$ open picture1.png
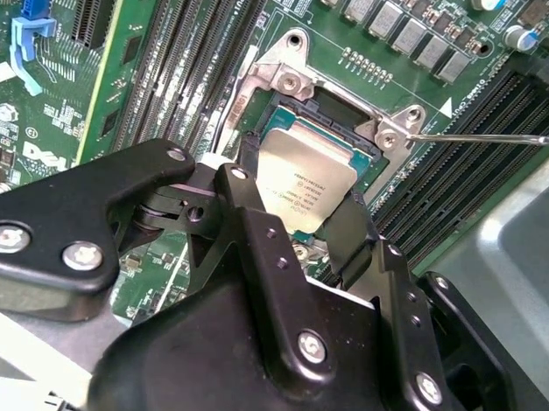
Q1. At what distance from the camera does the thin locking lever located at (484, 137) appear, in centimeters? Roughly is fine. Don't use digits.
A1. eleven centimetres

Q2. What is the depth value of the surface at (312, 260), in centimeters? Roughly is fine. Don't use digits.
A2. eighteen centimetres

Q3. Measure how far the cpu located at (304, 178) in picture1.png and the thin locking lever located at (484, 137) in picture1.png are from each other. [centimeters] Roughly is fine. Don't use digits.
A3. seven centimetres

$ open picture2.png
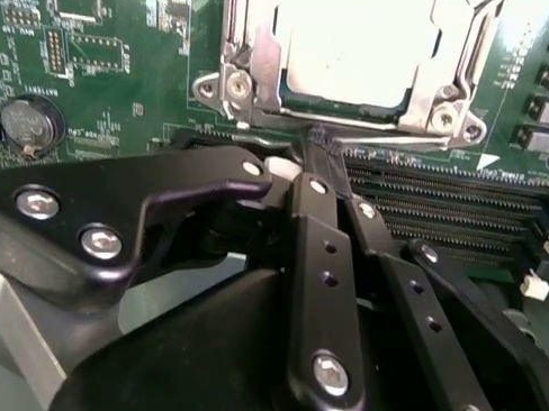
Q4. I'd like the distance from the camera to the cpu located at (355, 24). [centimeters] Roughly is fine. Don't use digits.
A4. thirteen centimetres

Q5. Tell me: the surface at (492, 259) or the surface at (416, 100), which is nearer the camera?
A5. the surface at (416, 100)

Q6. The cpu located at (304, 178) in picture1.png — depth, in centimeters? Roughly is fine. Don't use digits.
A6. fifteen centimetres

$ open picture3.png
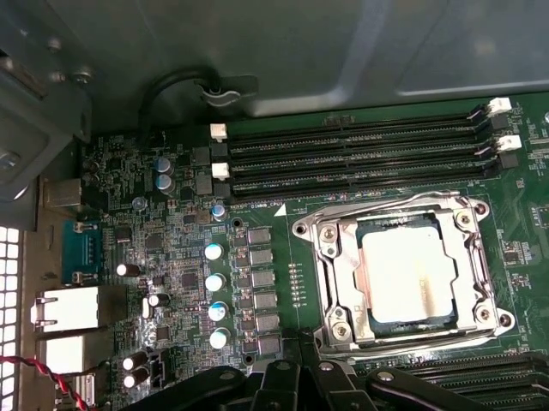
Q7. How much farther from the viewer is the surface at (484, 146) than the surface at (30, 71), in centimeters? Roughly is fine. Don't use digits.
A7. six centimetres

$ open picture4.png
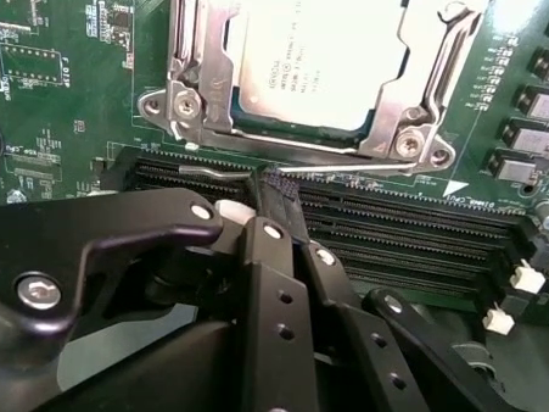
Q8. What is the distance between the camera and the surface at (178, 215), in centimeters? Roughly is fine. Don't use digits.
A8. eleven centimetres

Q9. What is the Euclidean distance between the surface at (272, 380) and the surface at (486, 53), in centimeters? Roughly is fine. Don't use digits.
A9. twelve centimetres

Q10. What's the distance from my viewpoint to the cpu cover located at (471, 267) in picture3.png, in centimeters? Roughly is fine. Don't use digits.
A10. seventeen centimetres

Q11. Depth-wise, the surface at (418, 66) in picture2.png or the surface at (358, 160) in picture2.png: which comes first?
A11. the surface at (418, 66) in picture2.png

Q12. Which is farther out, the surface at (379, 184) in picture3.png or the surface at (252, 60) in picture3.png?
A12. the surface at (379, 184) in picture3.png

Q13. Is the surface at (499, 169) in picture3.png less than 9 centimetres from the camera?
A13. no

